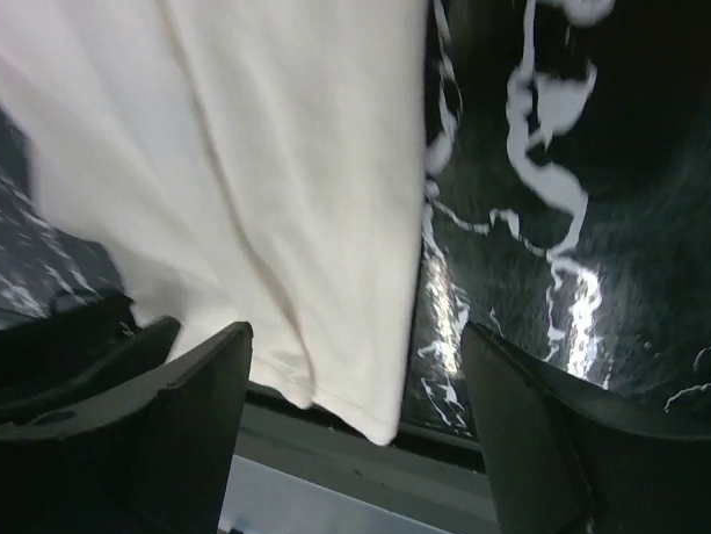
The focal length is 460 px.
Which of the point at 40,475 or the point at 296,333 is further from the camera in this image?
the point at 296,333

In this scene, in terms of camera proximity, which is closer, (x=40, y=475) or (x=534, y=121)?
(x=40, y=475)

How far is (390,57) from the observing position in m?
0.141

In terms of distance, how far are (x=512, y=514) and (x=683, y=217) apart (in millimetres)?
101

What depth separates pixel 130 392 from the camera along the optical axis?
3.52 inches

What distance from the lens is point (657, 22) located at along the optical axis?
109mm

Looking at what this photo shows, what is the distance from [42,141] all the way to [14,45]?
0.165 feet

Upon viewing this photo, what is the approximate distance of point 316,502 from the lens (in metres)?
0.478

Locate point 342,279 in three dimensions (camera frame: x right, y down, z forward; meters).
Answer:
(-0.006, 0.006, 0.220)

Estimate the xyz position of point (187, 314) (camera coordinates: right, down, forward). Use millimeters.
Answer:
(-110, 31, 296)

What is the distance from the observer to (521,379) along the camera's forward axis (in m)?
0.098

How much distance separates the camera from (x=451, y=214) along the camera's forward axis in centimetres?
17.0

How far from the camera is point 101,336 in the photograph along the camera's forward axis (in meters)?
0.283

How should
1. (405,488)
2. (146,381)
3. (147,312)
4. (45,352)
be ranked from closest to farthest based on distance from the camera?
(146,381)
(45,352)
(147,312)
(405,488)

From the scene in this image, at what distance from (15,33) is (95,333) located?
0.539ft

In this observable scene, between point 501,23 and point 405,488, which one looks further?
point 405,488

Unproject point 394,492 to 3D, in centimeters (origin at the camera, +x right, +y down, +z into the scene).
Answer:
(3.2, 18.6, 36.9)

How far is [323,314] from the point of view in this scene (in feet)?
0.796

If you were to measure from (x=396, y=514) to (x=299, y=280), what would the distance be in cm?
28.4

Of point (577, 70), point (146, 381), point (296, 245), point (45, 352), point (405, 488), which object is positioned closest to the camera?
point (146, 381)

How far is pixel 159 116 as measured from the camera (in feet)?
0.638

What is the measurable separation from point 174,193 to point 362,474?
10.70 inches

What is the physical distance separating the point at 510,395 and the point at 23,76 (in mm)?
253
